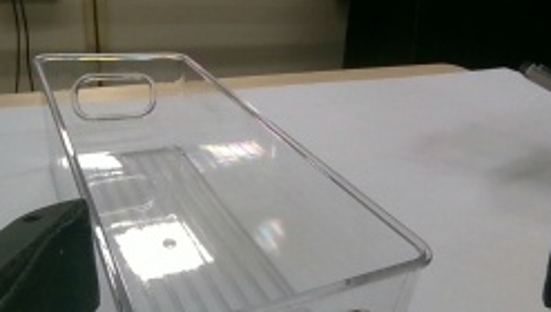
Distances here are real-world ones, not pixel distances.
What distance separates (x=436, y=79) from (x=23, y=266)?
64.3 cm

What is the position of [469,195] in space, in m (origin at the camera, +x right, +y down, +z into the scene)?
(0.144, 0.029, 0.359)

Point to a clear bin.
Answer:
[224, 244]

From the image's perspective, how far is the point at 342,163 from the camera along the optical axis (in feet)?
1.261

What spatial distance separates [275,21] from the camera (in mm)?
1898

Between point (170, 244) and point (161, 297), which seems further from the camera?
point (170, 244)

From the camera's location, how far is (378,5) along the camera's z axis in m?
1.568

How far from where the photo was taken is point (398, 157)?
16.02 inches

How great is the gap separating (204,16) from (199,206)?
59.62 inches

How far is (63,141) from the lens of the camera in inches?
8.06

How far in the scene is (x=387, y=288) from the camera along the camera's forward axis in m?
0.152

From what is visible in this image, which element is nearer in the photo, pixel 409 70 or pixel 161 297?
pixel 161 297

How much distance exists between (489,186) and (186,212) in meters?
0.235

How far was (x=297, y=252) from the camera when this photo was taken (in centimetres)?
24.0

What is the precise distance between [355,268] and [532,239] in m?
0.175

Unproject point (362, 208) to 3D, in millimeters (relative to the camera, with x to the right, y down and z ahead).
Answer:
(33, 20, 185)

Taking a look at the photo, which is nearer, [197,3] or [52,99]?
[52,99]

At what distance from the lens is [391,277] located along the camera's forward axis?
15.0 cm
